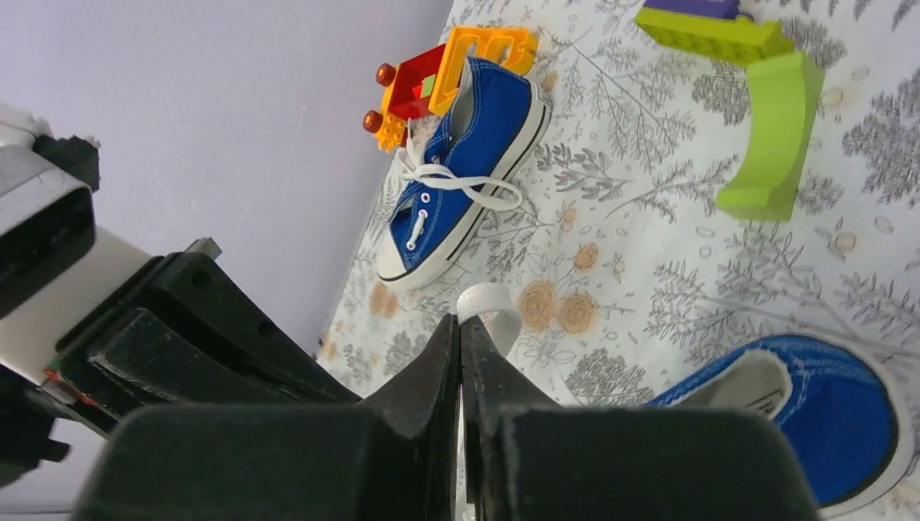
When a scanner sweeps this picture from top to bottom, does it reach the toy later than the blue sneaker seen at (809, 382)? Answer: no
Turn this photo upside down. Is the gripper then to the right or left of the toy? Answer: right
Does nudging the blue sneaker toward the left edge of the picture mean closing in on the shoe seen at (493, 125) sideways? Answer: yes
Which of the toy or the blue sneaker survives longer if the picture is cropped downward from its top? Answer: the blue sneaker
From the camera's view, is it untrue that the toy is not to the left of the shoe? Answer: no
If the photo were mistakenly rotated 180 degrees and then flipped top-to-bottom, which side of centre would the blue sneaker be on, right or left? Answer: left
